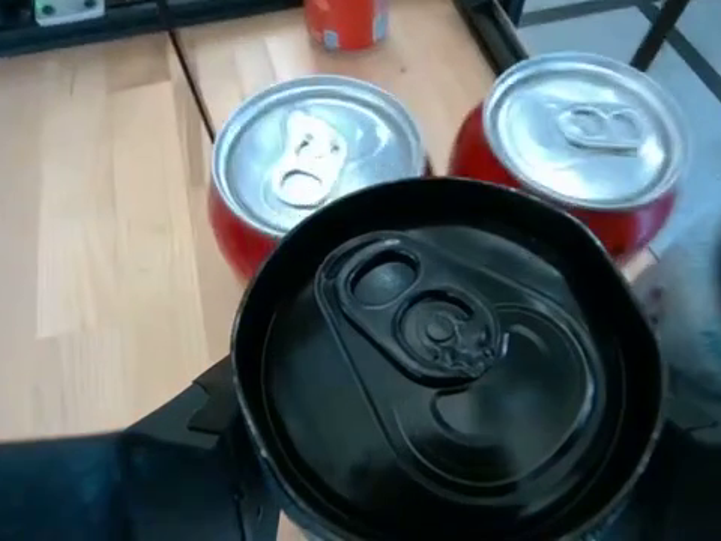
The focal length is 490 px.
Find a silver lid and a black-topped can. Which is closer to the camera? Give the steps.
Silver lid: pixel (585, 128), depth ≈ 13.0 cm
Black-topped can: pixel (448, 358), depth ≈ 6.9 cm
Comparison: 6.9 < 13.0
Answer: black-topped can
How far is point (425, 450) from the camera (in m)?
0.07
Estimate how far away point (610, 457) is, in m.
0.06
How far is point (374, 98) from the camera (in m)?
0.13
